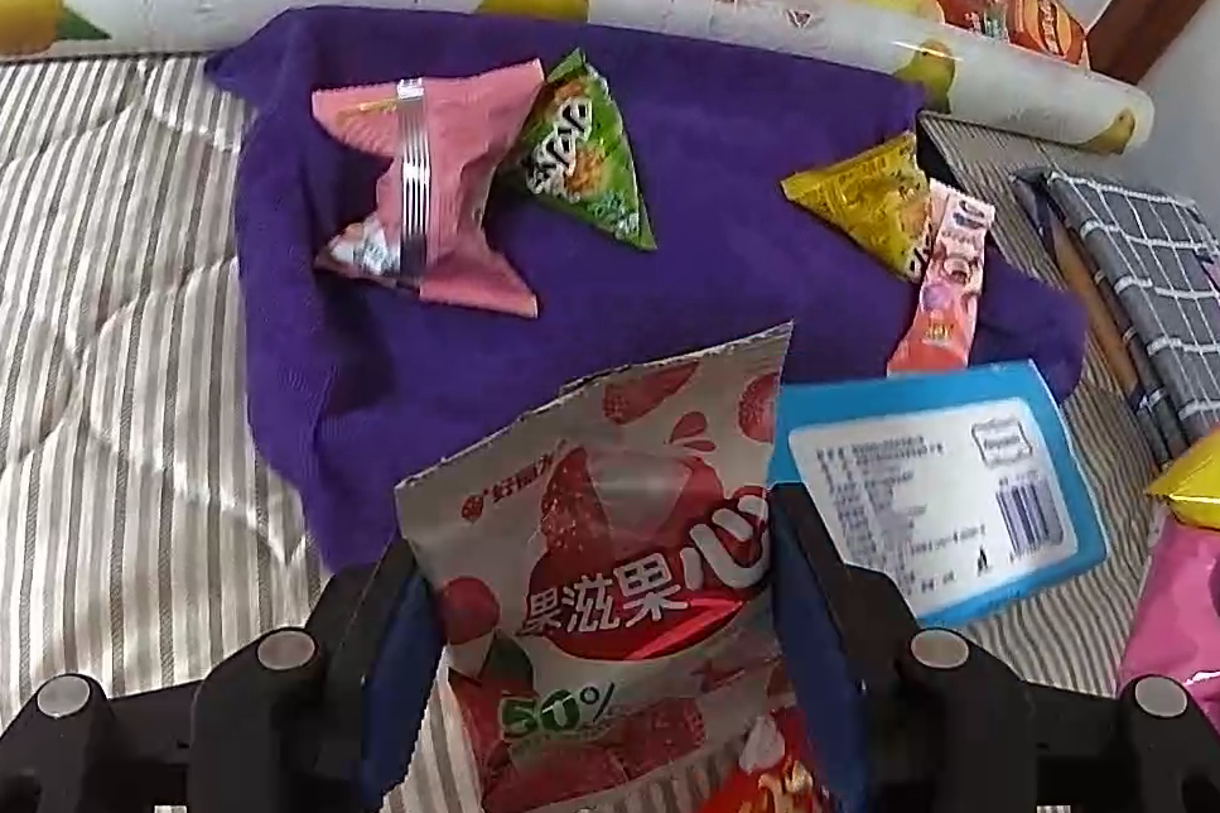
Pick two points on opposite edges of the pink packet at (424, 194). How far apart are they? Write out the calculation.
Physical span ≈ 7.7 cm
Endpoints: (421, 298), (428, 79)
Span in pixels = √((428 − 421)² + (298 − 79)²) = 219 px
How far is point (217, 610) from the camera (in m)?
0.197
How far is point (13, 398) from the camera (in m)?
0.207
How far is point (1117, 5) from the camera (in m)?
0.630
